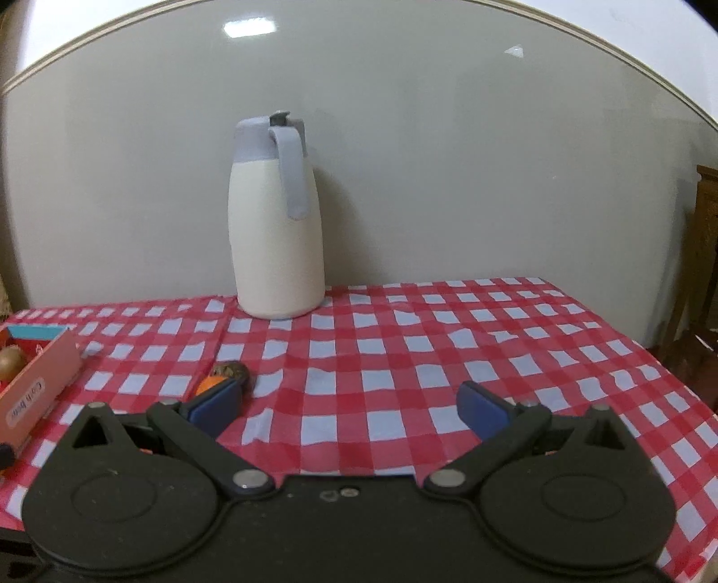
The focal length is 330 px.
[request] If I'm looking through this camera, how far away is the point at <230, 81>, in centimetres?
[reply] 41.9 cm.
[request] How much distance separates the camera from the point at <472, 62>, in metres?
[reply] 0.430 m.
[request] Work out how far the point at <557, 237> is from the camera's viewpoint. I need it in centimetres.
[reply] 56.6 cm.
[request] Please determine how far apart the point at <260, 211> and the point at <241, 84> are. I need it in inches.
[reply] 9.7 in.
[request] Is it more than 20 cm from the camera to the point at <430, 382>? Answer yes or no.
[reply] Yes.
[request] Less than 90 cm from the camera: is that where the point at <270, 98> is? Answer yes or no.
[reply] Yes.
